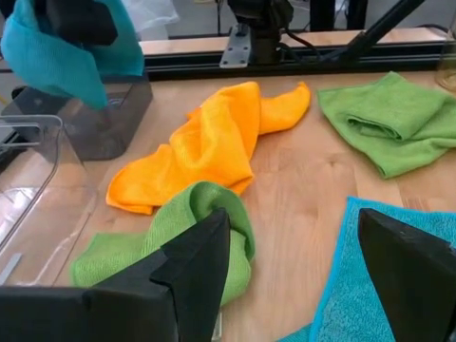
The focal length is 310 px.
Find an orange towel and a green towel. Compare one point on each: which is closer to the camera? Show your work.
Orange towel: at (207, 152), depth ~ 33.4 cm
Green towel: at (401, 122), depth ~ 39.2 cm
Comparison: 33.4 < 39.2
Closer: orange towel
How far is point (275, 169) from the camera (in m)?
0.395
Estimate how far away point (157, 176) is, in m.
0.375
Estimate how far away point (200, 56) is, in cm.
58.9
